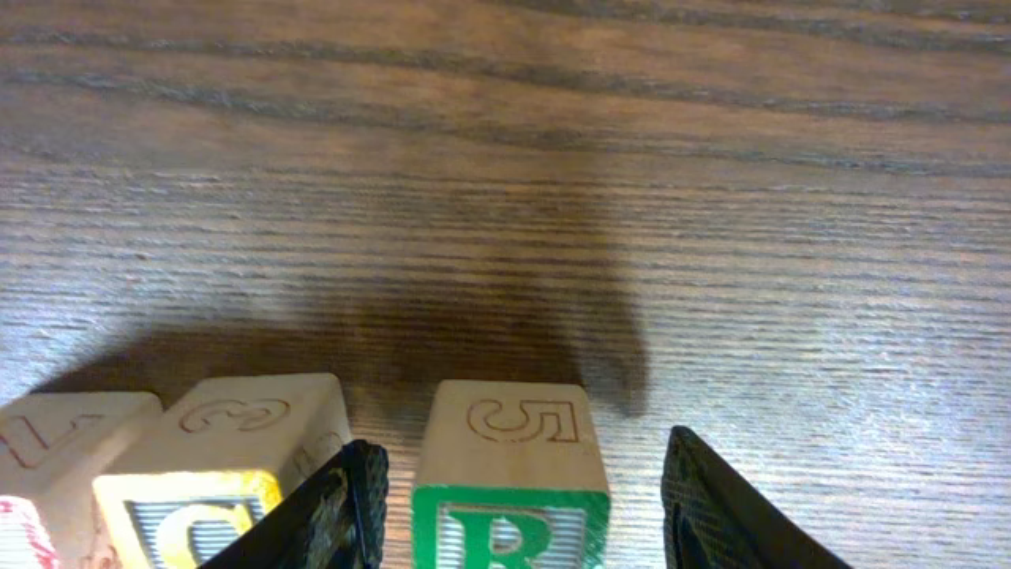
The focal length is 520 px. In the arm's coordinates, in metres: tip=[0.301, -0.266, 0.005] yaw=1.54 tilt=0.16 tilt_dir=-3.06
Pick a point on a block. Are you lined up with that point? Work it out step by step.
Block: at (511, 500)
Where the gripper would land: (500, 467)
Error right in the picture ≈ 0.002 m
Error up in the picture ≈ 0.007 m (measured parallel to the ground, though from here the point appears below the landing spot)
Picture right, in the arm's axes = (cos(yaw), sin(yaw)) = (cos(1.54), sin(1.54)) = (0.031, 1.000)
Picture up, in the arm's axes = (-sin(yaw), cos(yaw)) = (-1.000, 0.031)
Move = error right * picture right + error up * picture up = 0.002 * (0.031, 1.000) + 0.007 * (-1.000, 0.031) = (-0.007, 0.002) m
New position = tip + move = (0.301, -0.266) + (-0.007, 0.002) = (0.294, -0.264) m
Length of the move = sqrt((-0.007)^2 + 0.002^2) = 0.007 m
Lined up (within 0.02 m)? 0.007 < 0.02, so yes
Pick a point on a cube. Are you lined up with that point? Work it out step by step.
Cube: at (68, 432)
Where the gripper would land: (500, 467)
Error right in the picture ≈ -0.079 m
Error up in the picture ≈ 0.007 m
Picture right, in the arm's axes = (cos(yaw), sin(yaw)) = (cos(1.54), sin(1.54)) = (0.031, 1.000)
Picture up, in the arm's axes = (-sin(yaw), cos(yaw)) = (-1.000, 0.031)
Move = error right * picture right + error up * picture up = -0.079 * (0.031, 1.000) + 0.007 * (-1.000, 0.031) = (-0.009, -0.079) m
New position = tip + move = (0.301, -0.266) + (-0.009, -0.079) = (0.292, -0.345) m
Length of the move = sqrt((-0.009)^2 + (-0.079)^2) = 0.080 m
Lined up (within 0.02 m)? 0.080 >= 0.02, so no
